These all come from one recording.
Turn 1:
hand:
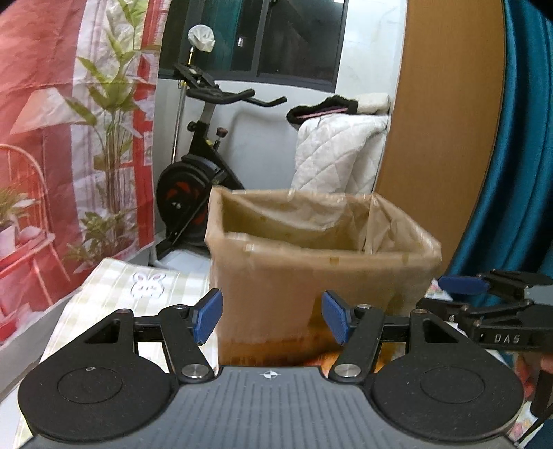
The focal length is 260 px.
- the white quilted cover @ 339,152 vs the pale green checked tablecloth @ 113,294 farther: the white quilted cover
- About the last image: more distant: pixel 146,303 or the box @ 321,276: pixel 146,303
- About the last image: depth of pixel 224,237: 23cm
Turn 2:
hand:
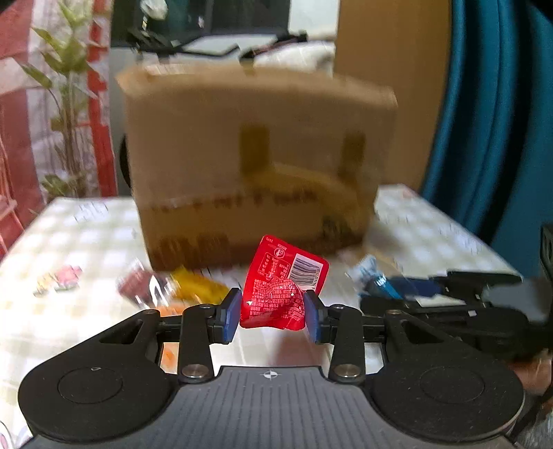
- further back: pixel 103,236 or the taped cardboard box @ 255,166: pixel 103,236
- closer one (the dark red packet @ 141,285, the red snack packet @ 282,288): the red snack packet
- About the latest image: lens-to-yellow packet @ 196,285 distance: 27cm
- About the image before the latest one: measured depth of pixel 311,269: 25cm
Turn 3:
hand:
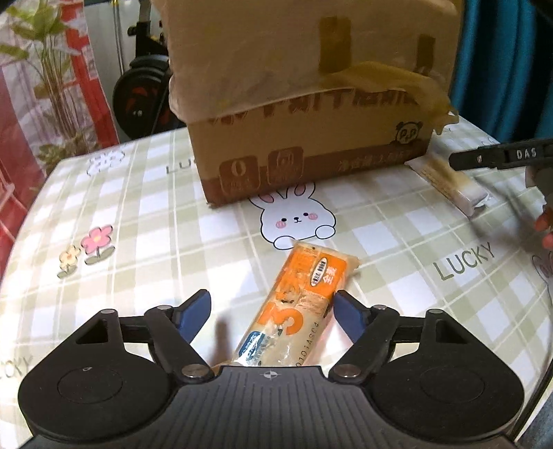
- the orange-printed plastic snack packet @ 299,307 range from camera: 15cm
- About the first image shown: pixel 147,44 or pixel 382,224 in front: pixel 382,224
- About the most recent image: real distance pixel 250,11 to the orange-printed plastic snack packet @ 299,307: 20cm
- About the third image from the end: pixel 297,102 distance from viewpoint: 120cm
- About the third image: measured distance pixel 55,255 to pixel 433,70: 48cm
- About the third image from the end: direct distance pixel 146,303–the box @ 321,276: 36cm
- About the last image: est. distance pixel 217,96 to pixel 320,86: 9cm
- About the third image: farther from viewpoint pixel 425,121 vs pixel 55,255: pixel 425,121
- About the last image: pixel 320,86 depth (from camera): 19cm
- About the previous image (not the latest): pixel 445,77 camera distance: 49cm
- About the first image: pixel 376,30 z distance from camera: 90cm
